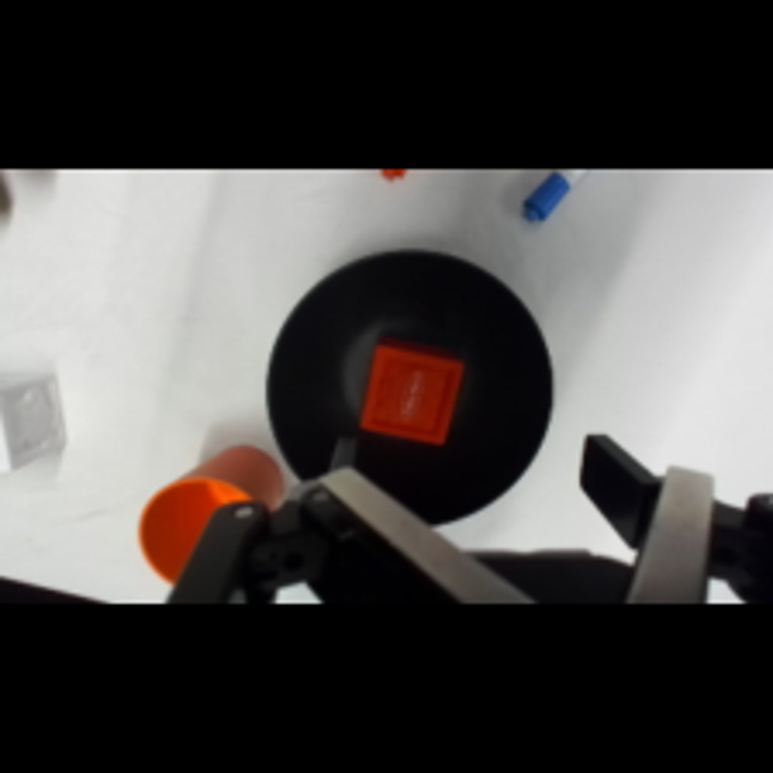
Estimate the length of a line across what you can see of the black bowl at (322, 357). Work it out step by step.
Actual span ≈ 17.3 cm
Opposite edges: (284, 335), (548, 427)
Span in the image = √((548 - 284)² + (427 - 335)²) = 280 px
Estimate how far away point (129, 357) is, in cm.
30.6
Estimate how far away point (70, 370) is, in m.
0.308
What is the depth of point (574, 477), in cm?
33.8
